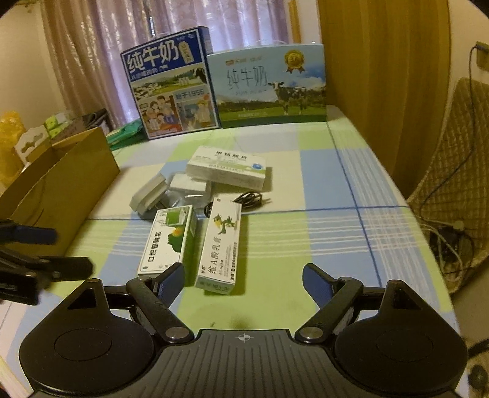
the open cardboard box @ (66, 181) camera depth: 13 in
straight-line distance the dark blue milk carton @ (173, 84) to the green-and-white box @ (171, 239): 17 in
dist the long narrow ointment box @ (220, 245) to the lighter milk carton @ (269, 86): 16 in
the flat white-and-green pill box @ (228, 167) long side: 5 in
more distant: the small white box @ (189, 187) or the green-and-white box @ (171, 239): the small white box
